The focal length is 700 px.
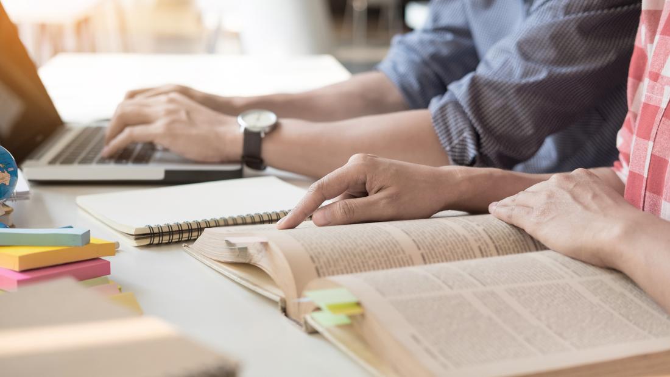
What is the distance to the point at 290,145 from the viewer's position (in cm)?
98

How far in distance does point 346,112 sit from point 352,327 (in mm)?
860

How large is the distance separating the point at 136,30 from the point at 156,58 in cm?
445

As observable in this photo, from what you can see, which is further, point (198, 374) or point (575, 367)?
point (575, 367)

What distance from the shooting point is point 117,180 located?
96cm

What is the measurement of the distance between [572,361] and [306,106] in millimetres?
894

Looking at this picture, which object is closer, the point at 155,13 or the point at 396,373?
the point at 396,373

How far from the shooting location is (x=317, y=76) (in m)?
1.73

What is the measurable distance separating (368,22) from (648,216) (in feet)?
25.1

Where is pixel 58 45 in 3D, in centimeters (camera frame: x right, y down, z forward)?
(-159, -82, 402)

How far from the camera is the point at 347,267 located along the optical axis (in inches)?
21.2

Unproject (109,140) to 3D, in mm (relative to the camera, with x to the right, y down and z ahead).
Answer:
(-338, -71, 1046)

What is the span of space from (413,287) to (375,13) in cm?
794

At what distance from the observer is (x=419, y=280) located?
0.49 m

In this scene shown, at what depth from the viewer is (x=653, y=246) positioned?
1.79 ft

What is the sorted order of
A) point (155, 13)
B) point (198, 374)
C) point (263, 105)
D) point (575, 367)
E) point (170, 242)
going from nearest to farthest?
point (198, 374) → point (575, 367) → point (170, 242) → point (263, 105) → point (155, 13)

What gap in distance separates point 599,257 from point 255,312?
281 millimetres

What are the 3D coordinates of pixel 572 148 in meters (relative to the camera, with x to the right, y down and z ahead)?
(0.38, -0.06, 1.11)

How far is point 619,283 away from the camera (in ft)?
1.79

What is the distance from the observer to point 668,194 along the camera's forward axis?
69 centimetres

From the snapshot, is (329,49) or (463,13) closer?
(463,13)

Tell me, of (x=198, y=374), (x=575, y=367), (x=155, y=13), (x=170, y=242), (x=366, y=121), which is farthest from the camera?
(x=155, y=13)

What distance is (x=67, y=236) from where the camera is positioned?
576 millimetres
